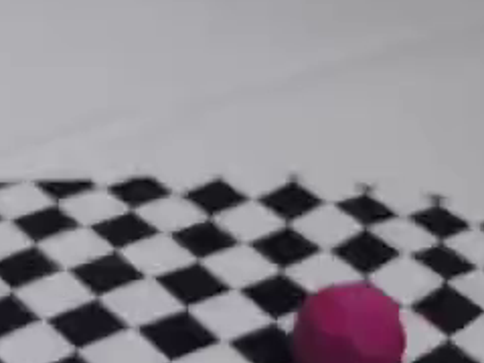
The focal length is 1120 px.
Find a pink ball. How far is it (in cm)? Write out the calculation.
Location: (349, 335)
Edge pixels: (292, 341), (404, 341)
Size in pixels = 404 - 292 = 112 px
Real size ≈ 3.2 cm
Distance = focal length × real size / size in pixels = 1120 × 3.2 / 112 = 32.0 cm
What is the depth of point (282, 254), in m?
0.379
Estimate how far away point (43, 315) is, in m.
0.354
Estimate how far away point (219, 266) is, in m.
0.374
